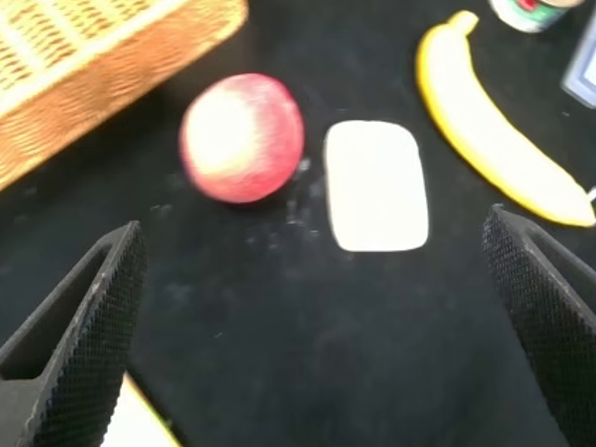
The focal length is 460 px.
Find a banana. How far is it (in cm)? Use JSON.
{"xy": [499, 150], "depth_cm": 30.5}
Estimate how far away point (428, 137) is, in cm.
33.3
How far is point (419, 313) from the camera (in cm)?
30.4
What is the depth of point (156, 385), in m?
0.262
